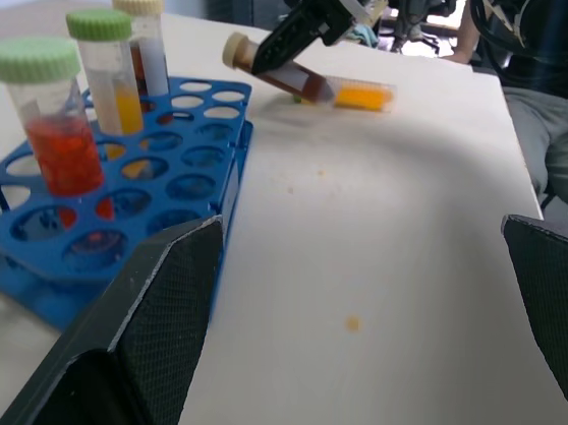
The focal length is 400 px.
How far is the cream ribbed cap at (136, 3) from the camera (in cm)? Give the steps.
Physical size ≈ 3.5 cm
Edge pixels: (112, 3), (163, 3)
Apparent size = 163 − 112 = 51 px
Depth = focal length × physical size / apparent size = 400 × 3.5 / 51 = 27.5 cm
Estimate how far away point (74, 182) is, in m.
0.209
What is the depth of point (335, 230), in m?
0.277
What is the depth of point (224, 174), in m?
0.243
